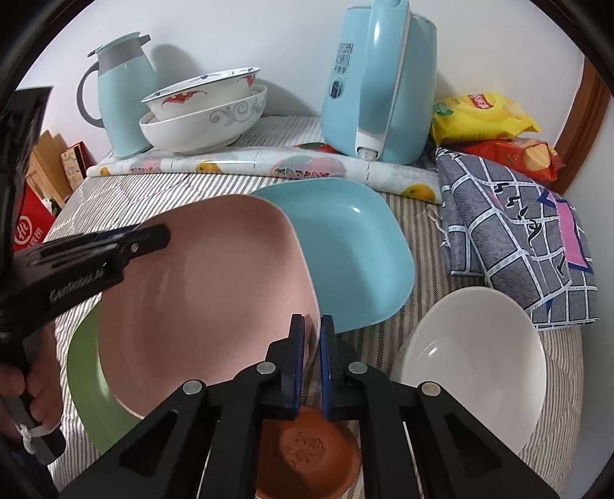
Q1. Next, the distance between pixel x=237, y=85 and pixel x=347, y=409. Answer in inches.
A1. Just about 12.9 inches.

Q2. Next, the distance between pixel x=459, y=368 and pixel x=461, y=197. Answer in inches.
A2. Just about 5.9 inches.

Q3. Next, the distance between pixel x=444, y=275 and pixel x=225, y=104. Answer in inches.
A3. Just about 11.6 inches.

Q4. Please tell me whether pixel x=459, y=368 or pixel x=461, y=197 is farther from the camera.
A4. Pixel x=461, y=197, by depth.

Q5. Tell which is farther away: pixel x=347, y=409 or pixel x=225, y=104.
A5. That would be pixel x=225, y=104.

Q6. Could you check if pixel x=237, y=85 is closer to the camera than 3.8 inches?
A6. no

